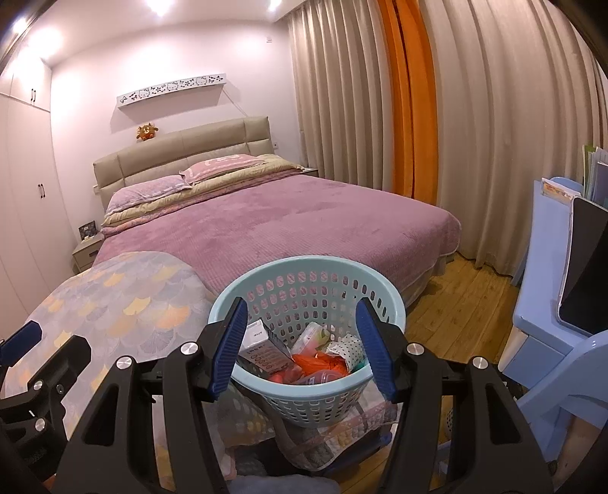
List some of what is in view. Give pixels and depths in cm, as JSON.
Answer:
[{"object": "small plush toy", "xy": [147, 132], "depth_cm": 168.0}]

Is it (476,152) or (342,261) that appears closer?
(342,261)

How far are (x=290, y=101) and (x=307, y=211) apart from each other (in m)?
2.069

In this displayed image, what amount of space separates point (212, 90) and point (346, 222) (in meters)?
2.165

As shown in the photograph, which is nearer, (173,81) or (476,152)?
(476,152)

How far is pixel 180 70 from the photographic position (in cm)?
163.8

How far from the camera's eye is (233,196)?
1.581m

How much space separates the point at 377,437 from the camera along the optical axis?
0.363 metres

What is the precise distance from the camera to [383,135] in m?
1.707

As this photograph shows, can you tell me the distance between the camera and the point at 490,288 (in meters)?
1.166

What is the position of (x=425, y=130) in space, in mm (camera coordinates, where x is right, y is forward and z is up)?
(881, 1382, 849)

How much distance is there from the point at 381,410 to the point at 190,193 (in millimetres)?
1689

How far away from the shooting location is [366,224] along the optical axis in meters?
0.938

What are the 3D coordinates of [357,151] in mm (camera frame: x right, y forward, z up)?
(485, 1967, 873)

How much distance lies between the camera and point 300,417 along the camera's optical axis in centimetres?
30.7

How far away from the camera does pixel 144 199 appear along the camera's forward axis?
140.2 centimetres

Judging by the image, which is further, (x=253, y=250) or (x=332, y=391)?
(x=253, y=250)

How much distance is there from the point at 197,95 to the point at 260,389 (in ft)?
8.611
